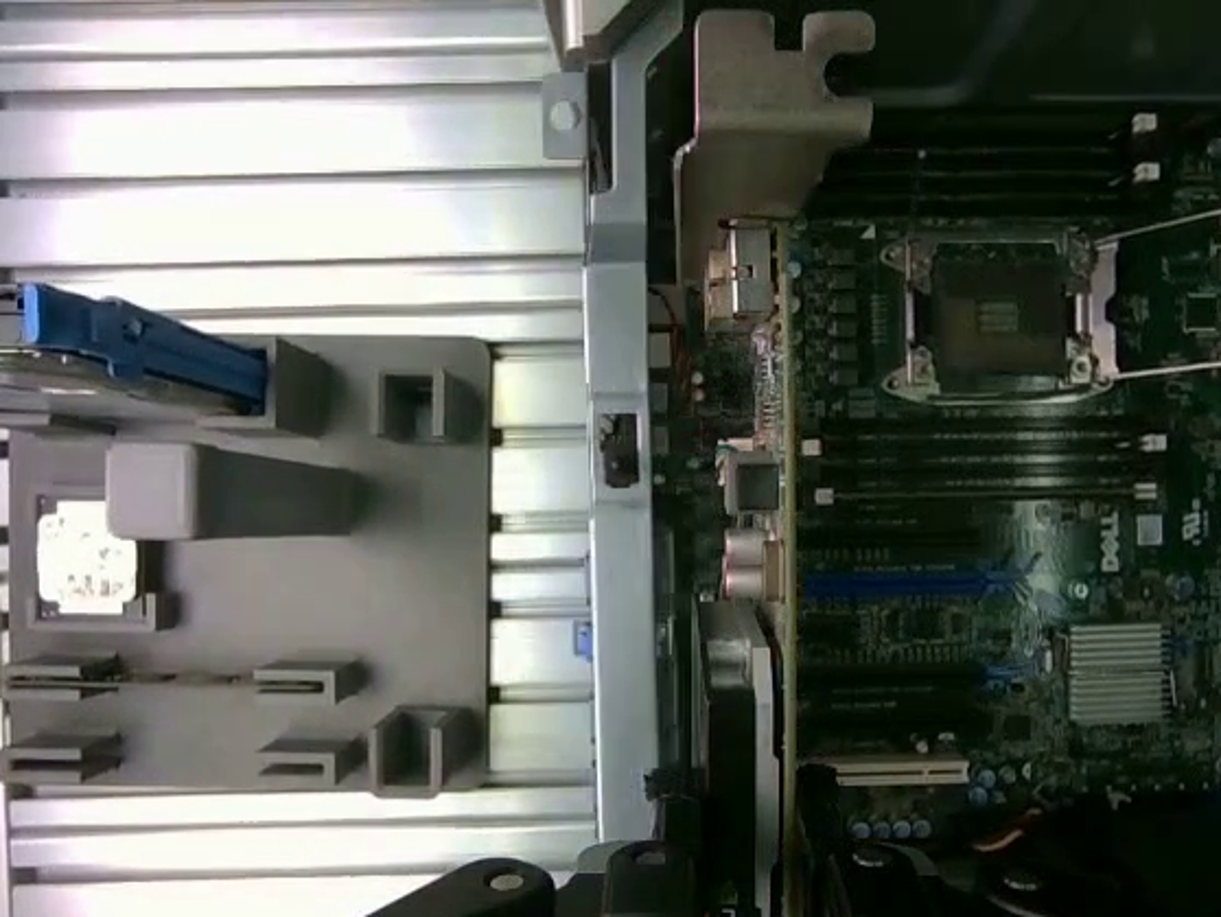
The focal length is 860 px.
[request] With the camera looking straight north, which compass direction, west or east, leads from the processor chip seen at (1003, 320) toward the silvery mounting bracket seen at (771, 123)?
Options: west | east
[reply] west
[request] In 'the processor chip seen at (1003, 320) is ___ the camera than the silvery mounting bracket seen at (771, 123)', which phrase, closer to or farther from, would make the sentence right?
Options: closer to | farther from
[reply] farther from
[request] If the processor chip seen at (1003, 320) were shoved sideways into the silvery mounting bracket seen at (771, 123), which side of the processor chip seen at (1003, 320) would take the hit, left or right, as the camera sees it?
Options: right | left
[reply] left
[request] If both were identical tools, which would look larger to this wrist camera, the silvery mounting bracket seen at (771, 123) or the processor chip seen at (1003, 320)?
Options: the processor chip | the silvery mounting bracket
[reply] the silvery mounting bracket
